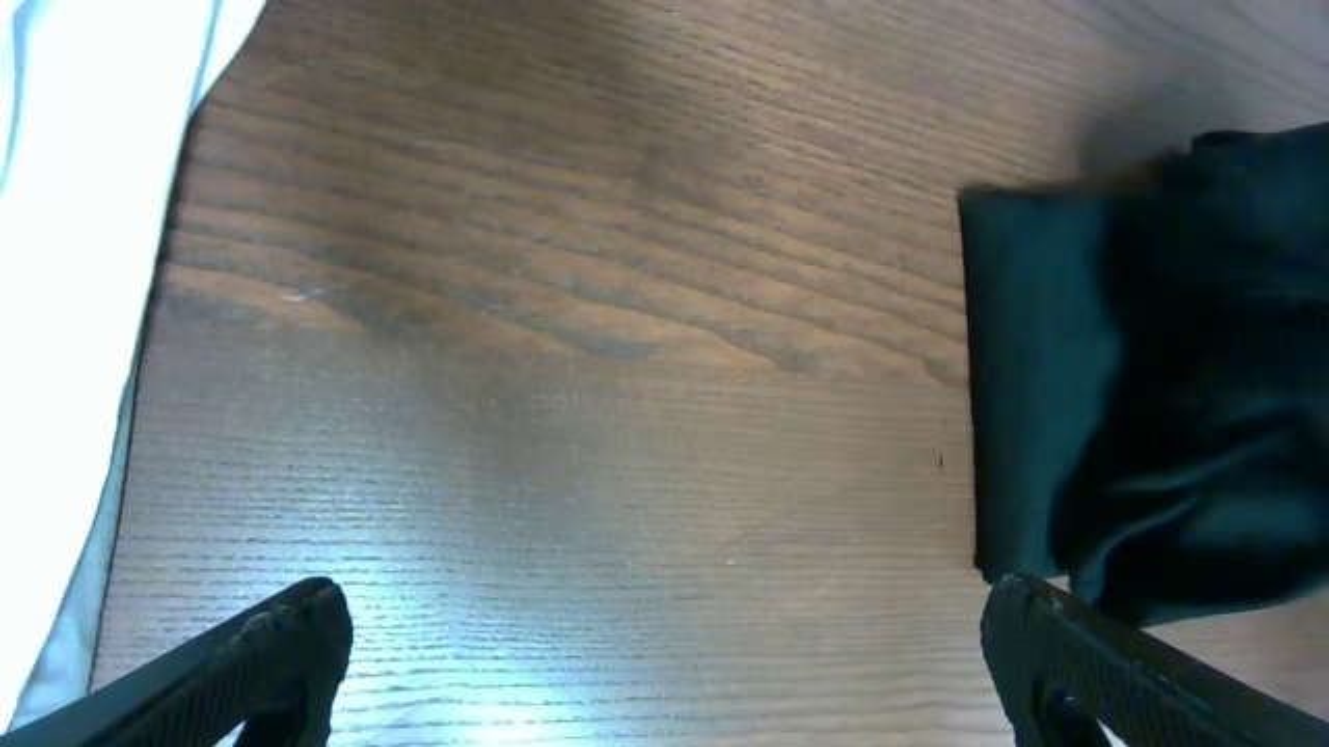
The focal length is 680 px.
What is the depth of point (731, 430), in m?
0.284
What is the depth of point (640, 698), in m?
0.273
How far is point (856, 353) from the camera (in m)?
0.304
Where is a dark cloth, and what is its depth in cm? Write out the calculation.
Position in the image: (1147, 293)
Edge pixels: (1144, 187), (1165, 618)
Apparent size = sqrt((1165 - 1144)^2 + (618 - 187)^2) = 432 px
Actual size: about 22.3 cm
Depth = focal length * actual size / apparent size = 680 * 22.3 / 432 = 35.1 cm
